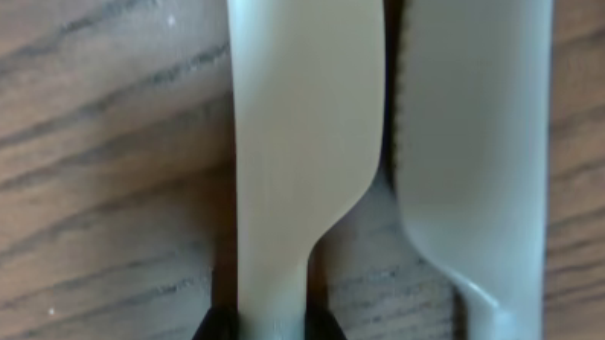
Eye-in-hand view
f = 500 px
### please estimate depth for point (282, 54)
Reply in plain English.
In this image, the depth of point (282, 54) is roughly 7.4 centimetres.

### Tell me how far into the scene point (73, 288) sits, measured from the camera. Reply in plain English.
The distance from the camera to point (73, 288) is 9.2 centimetres.

### How far off is point (73, 288) from point (332, 284)? Reply in plain English.
As the crow flies, point (332, 284) to point (73, 288) is 4.9 centimetres.

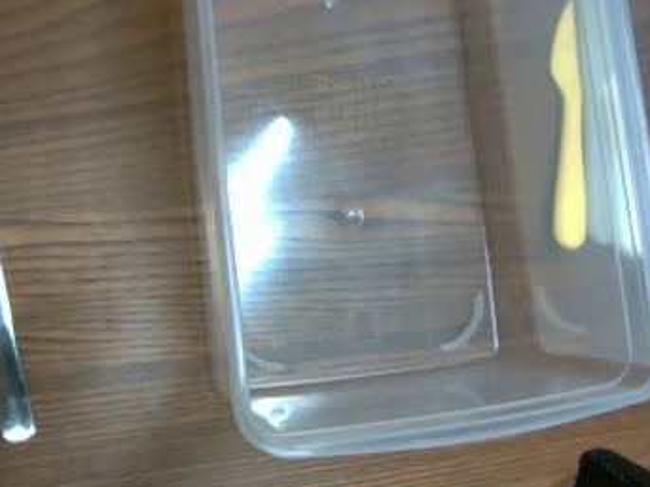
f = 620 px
### please estimate depth for point (343, 306)
Reply in plain English.
In this image, the depth of point (343, 306) is roughly 32.2 centimetres.

### Tell me how far into the scene point (6, 6) sits, measured from the camera. Reply in plain English.
The distance from the camera to point (6, 6) is 28.2 centimetres.

### How far off is point (90, 448) from point (294, 146)? Reply in plain English.
As the crow flies, point (294, 146) to point (90, 448) is 17.8 centimetres.

